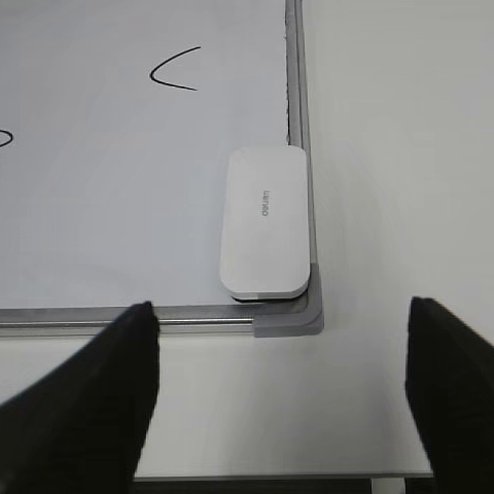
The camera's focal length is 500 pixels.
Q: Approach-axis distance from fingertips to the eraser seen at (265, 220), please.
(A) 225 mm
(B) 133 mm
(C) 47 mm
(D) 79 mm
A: A
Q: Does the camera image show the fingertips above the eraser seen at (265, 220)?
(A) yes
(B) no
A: B
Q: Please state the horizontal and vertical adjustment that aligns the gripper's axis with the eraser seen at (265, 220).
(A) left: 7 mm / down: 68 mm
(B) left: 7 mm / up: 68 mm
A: A
